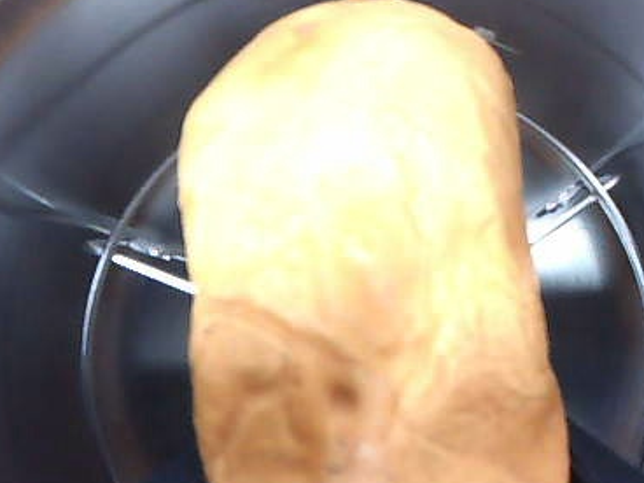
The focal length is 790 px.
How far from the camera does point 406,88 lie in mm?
104

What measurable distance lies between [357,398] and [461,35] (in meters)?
0.051

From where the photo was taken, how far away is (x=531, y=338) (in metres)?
0.102

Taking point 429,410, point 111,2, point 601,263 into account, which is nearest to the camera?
point 429,410

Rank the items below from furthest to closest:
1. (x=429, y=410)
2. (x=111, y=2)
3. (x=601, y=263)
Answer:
1. (x=601, y=263)
2. (x=111, y=2)
3. (x=429, y=410)

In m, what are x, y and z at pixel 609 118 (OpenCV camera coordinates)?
(0.068, -0.029, 0.182)

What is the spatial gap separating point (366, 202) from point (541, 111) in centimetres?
9.8

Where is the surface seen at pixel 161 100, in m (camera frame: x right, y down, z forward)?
(-0.035, -0.031, 0.178)

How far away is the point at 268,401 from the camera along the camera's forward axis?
0.328 ft

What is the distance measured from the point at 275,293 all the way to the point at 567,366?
0.419ft

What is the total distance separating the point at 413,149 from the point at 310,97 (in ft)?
0.051

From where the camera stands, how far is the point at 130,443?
0.680ft

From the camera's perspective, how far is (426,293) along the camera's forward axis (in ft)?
0.320

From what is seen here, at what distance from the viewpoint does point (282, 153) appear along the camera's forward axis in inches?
4.04

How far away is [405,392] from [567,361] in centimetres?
12.1

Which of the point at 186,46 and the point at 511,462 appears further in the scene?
the point at 186,46

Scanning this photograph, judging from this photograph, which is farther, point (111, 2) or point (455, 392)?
point (111, 2)

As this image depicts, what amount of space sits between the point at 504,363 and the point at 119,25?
0.376ft

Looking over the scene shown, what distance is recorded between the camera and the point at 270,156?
0.338ft

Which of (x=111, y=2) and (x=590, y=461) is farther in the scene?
(x=111, y=2)

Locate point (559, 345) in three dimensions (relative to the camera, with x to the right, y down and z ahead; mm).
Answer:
(62, 27, 202)

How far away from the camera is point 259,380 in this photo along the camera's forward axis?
10.1 cm

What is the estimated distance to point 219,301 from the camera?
104 millimetres
